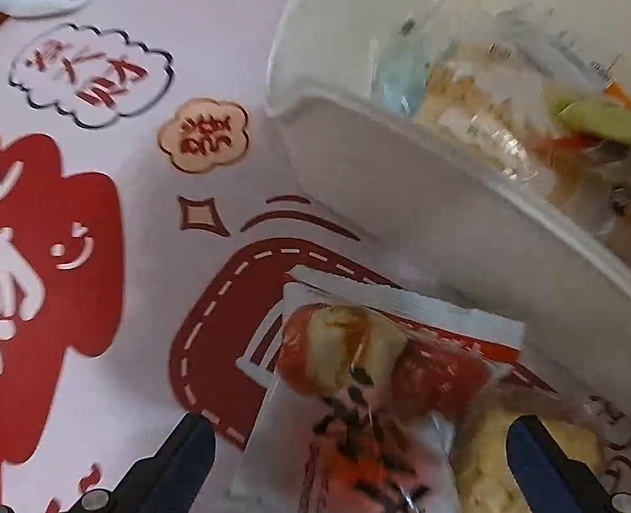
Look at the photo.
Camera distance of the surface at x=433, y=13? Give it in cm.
19.9 cm
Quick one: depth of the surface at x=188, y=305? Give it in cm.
17.0 cm
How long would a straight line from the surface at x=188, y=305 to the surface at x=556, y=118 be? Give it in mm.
199 mm
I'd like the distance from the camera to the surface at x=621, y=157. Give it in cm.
13.2 cm
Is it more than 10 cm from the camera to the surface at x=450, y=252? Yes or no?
yes
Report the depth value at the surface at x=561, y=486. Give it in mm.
65 mm
